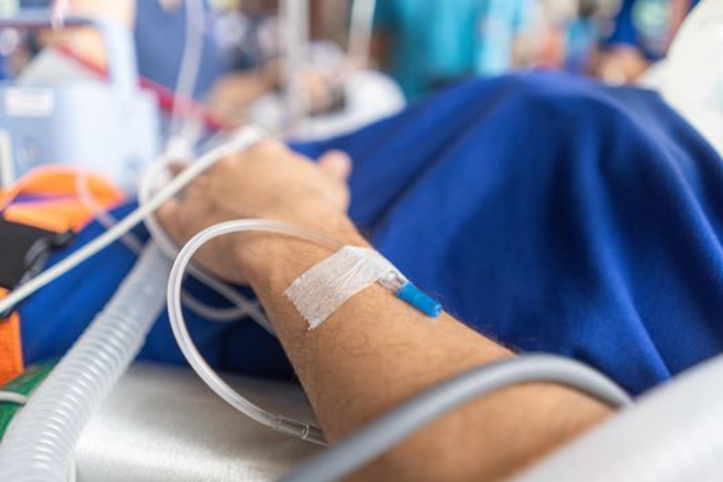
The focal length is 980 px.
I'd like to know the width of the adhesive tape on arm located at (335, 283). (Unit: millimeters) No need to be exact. 23
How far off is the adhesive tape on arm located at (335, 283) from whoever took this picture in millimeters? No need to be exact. 490
